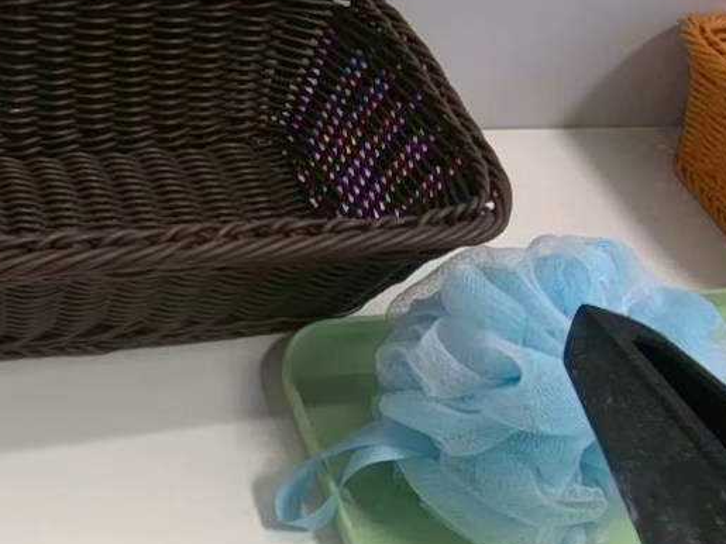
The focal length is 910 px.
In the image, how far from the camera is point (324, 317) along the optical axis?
0.446m

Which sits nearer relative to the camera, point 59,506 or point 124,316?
point 59,506

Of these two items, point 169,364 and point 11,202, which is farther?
point 11,202

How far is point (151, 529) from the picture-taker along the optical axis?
34.9 centimetres

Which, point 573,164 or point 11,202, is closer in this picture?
point 11,202

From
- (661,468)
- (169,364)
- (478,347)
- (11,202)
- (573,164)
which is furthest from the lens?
(573,164)

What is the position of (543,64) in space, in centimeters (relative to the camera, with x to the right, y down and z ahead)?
(10.6, -12.7, 61.3)

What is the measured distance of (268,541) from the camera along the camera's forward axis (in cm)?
36.2

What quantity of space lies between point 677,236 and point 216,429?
1.114 ft

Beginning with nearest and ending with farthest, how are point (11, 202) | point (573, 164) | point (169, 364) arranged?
point (169, 364) < point (11, 202) < point (573, 164)

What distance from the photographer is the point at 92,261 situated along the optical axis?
309mm

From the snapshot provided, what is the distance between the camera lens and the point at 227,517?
1.196 feet

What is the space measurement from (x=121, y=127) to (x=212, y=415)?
18.0cm

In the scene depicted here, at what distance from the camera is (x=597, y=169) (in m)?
0.640

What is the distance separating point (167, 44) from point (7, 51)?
0.083 metres

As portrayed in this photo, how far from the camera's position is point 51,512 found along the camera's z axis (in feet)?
1.111

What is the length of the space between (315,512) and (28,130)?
0.254 meters

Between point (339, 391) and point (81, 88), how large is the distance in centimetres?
20.6

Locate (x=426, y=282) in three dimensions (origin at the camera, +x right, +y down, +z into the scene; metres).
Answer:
(0.024, 0.005, 0.387)

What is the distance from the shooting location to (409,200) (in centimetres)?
45.0

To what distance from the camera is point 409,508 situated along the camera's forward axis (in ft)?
1.293

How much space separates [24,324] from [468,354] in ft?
0.577

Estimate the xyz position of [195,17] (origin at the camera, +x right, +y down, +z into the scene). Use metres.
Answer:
(-0.087, -0.130, 0.471)
